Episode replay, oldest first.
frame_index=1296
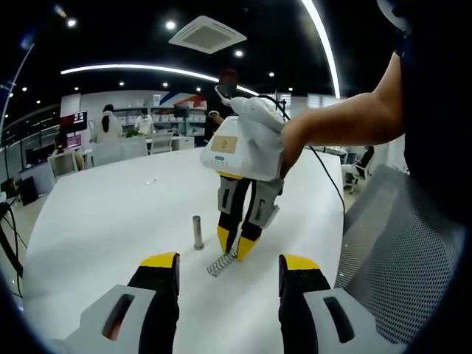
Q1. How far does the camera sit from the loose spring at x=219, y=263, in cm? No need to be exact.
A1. 21 centimeters

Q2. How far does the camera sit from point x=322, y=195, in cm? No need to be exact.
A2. 46 centimeters

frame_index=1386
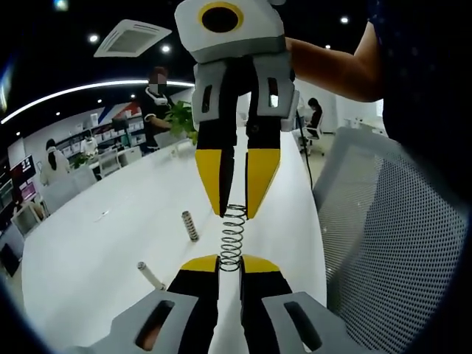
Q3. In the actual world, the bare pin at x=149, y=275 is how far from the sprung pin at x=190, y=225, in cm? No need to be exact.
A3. 11 centimeters

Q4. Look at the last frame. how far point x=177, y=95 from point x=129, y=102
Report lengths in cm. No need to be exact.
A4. 173 centimeters

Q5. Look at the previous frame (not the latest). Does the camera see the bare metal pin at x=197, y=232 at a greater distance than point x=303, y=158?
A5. no

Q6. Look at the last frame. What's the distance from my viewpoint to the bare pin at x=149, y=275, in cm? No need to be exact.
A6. 15 centimeters

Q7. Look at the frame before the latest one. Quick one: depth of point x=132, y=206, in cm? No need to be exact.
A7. 34 centimeters

